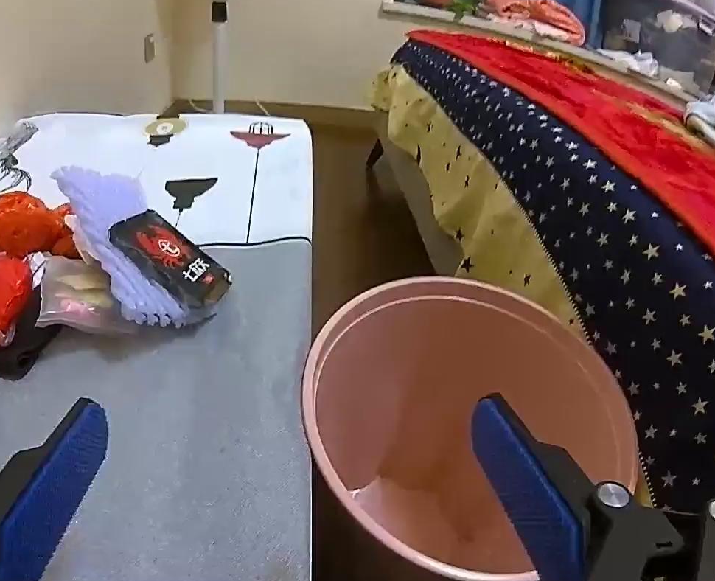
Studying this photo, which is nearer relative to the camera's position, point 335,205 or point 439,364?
point 439,364

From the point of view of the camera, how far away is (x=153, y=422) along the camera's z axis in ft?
0.74

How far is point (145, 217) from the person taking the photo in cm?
30.2

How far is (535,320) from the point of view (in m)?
0.37

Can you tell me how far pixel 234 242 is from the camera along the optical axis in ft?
1.21

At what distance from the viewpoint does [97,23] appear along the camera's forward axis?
30.41 inches

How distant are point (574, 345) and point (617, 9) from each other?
2465mm

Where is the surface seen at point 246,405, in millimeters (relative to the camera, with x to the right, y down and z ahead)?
(-62, 66, 247)

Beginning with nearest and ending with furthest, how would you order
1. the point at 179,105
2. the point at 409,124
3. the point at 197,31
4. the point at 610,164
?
the point at 610,164 < the point at 409,124 < the point at 197,31 < the point at 179,105

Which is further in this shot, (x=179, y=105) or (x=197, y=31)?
(x=179, y=105)

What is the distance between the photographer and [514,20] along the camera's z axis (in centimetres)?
150.3

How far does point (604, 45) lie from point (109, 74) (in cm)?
247.0

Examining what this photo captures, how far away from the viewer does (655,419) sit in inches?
10.38

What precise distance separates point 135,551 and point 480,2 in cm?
217.8

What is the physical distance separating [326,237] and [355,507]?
0.92 meters

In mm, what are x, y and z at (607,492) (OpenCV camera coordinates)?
(49, 38, 71)

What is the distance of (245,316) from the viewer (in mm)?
304

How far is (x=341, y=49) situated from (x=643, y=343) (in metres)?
1.51

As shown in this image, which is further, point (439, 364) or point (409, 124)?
point (409, 124)

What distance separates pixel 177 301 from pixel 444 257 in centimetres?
50.2

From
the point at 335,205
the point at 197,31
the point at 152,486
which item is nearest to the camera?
the point at 152,486

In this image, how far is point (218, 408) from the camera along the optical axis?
0.795 feet

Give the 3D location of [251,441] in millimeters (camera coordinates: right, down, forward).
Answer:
(-55, 81, 229)
